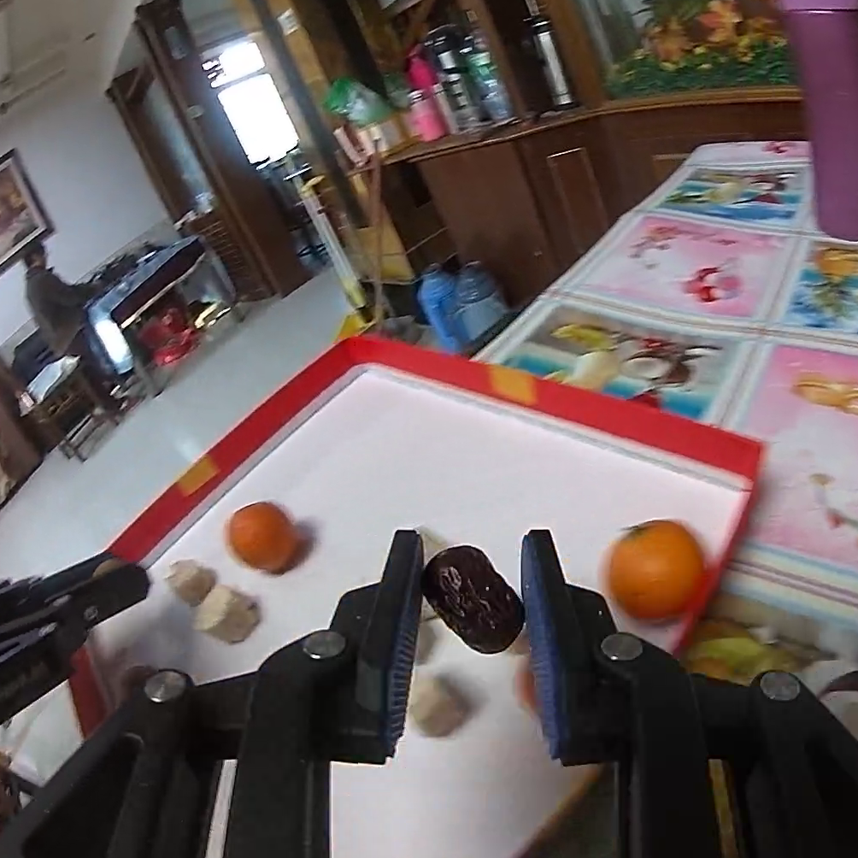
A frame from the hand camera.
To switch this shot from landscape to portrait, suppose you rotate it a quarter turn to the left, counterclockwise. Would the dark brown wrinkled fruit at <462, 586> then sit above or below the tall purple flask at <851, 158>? Below.
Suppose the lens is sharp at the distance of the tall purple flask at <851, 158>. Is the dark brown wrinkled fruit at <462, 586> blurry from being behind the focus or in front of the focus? In front of the focus.
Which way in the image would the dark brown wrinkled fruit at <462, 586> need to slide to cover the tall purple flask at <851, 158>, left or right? Right.
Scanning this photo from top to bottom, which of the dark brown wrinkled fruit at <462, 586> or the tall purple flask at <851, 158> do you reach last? The dark brown wrinkled fruit.
